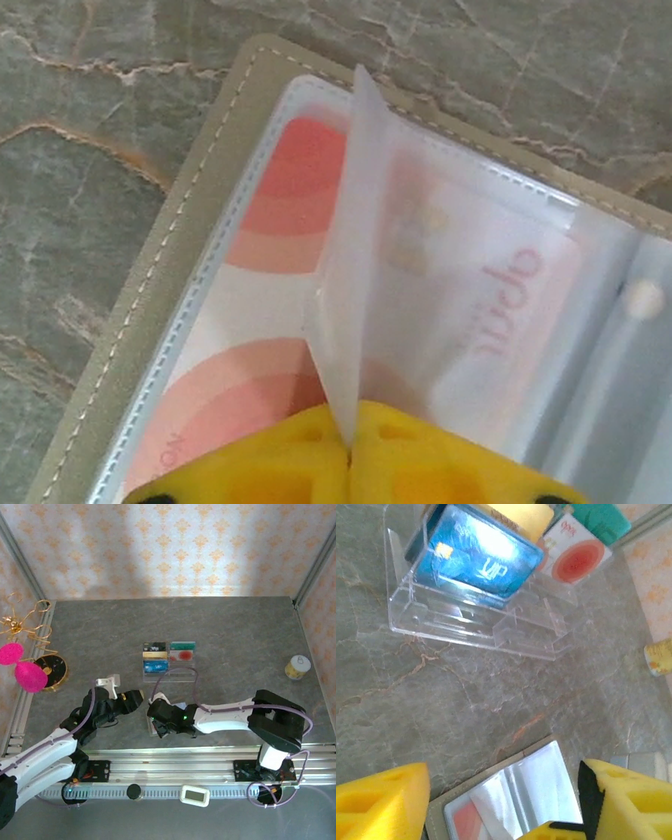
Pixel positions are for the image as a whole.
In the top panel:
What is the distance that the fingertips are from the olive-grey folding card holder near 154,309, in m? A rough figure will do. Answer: 0.04 m, roughly.
